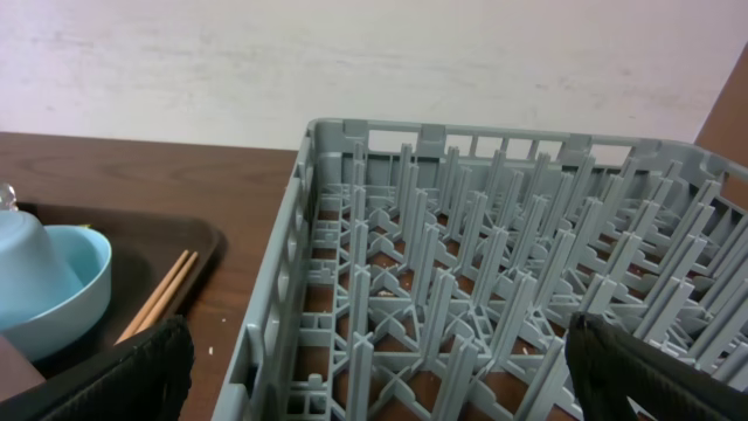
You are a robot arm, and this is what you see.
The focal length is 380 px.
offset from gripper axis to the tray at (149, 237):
left 22.9 cm and down 11.6 cm
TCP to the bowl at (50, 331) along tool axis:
12.2 cm
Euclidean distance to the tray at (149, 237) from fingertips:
36.9 cm
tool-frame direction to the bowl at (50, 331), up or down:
down
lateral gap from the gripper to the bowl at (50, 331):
left 21.6 cm
